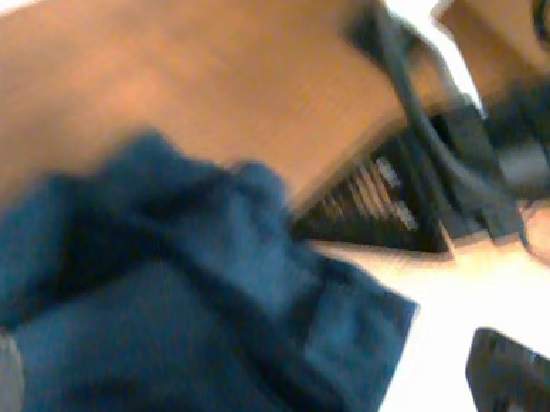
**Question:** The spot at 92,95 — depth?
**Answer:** 37 cm

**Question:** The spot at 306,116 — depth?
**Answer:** 46 cm

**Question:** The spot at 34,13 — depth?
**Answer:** 38 cm

